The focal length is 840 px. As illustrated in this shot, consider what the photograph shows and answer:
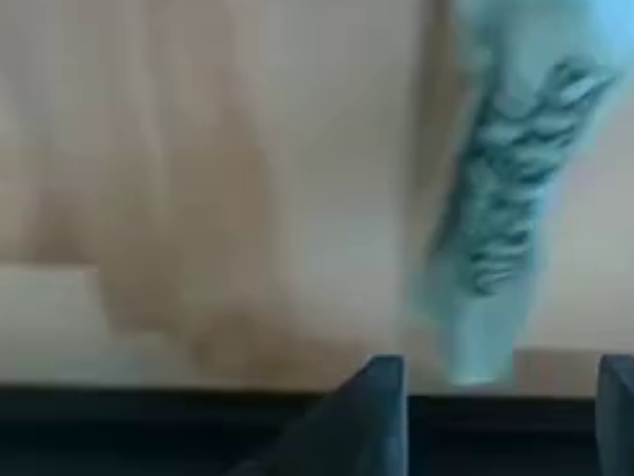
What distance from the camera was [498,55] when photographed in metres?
0.096

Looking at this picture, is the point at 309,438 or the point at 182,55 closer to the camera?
the point at 309,438

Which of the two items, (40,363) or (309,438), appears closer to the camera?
(309,438)

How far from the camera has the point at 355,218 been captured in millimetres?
122

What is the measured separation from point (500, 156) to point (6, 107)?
0.204 feet

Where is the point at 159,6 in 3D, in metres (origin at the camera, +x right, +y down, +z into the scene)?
(-0.017, -0.026, 0.098)

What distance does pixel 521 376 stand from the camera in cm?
15.1

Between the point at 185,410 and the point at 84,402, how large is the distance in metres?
0.018

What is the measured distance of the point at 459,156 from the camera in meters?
0.112

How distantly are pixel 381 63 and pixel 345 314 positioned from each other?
51 mm

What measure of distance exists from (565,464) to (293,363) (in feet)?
0.173

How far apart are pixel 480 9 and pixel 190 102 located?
38mm

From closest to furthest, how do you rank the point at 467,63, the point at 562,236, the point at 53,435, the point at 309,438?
the point at 309,438
the point at 467,63
the point at 562,236
the point at 53,435

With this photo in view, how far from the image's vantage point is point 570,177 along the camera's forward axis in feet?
0.373

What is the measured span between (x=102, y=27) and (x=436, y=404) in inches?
3.54

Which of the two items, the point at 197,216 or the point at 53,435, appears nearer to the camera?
the point at 197,216

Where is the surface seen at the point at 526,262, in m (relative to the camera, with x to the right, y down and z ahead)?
(0.031, 0.004, 0.122)

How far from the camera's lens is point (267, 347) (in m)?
0.148

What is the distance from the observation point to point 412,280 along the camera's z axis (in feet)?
0.434

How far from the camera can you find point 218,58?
103 millimetres

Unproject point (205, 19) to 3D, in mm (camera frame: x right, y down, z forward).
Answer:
(-12, -25, 99)

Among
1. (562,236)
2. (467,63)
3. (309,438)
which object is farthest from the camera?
(562,236)

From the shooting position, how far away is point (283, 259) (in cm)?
13.0
